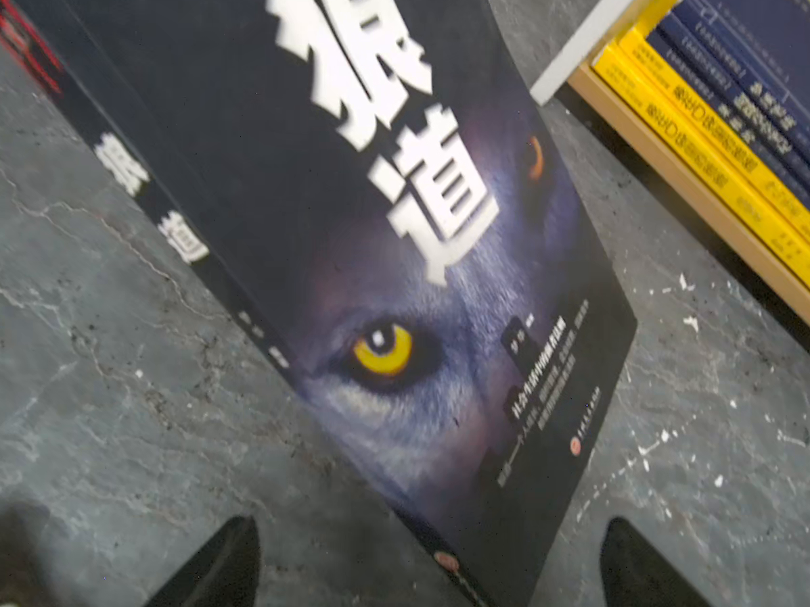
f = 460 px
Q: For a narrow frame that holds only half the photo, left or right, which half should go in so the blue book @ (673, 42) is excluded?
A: Left
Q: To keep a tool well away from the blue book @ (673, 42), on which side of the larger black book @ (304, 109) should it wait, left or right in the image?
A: Left
